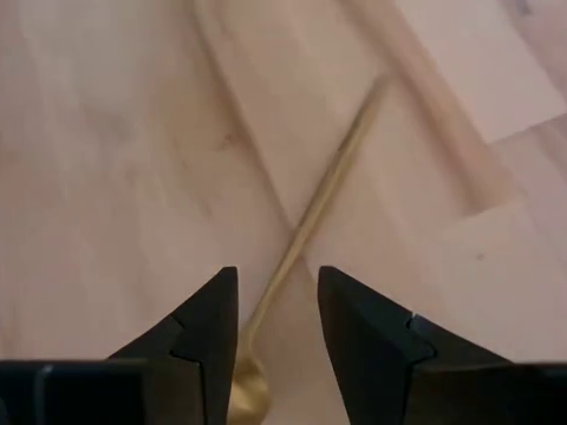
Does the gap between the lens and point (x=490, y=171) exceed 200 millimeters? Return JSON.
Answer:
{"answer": false}
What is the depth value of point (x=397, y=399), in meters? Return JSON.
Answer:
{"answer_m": 0.067}
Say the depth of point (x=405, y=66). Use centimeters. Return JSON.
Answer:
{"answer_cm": 18.6}
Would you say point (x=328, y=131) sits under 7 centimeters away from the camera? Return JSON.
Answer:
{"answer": false}
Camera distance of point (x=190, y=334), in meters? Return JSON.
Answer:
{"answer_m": 0.064}
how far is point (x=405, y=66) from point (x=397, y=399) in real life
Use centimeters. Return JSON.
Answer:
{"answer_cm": 16.0}
